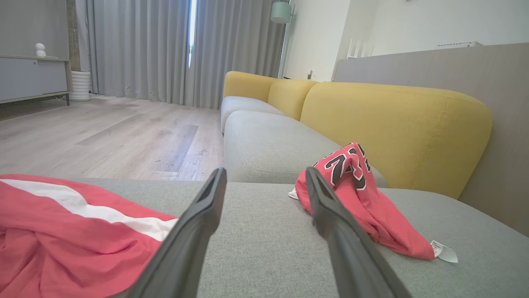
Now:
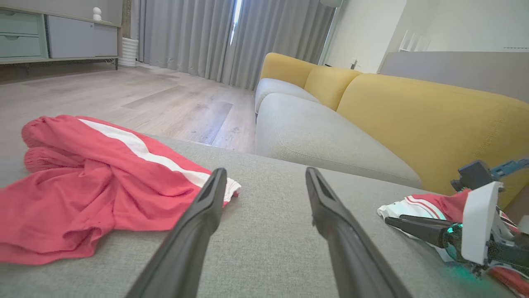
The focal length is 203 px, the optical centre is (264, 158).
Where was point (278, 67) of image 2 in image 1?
[239, 84]
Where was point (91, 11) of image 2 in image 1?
[34, 48]
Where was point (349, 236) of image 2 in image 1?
on the gripper
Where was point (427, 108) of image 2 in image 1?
[378, 109]
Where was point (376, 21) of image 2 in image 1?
[323, 33]
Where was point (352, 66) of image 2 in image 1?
[308, 76]
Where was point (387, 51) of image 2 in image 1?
[337, 59]
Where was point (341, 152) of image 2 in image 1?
[306, 163]
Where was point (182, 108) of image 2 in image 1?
[144, 137]
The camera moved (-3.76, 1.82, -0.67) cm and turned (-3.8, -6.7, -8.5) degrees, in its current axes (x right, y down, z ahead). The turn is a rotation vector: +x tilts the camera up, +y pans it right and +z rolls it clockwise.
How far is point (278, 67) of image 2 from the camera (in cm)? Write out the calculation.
Same point in image 1: (239, 84)
Lens distortion: small
Without the rotation = (239, 84) rotated by (3.8, 6.7, 8.5) degrees = (275, 68)
Parallax in x = 275 - 278 = -3 px, too small to triangulate
Estimated depth: about 262.5 cm
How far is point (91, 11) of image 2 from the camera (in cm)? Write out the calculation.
Same point in image 1: (34, 48)
Lens distortion: too large to triangulate
Estimated depth: about 212.0 cm
